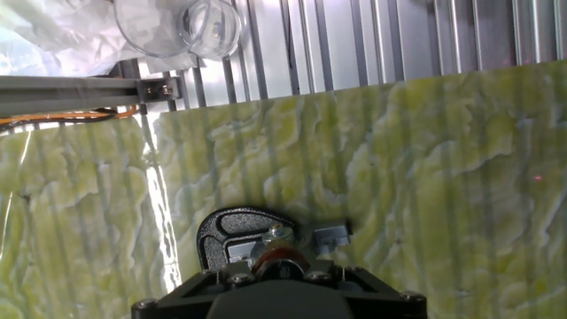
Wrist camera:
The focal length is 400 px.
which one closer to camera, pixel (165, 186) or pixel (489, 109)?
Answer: Pixel (489, 109)
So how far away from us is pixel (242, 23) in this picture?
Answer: 18.9 inches
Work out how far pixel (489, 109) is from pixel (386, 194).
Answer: 5.8 inches
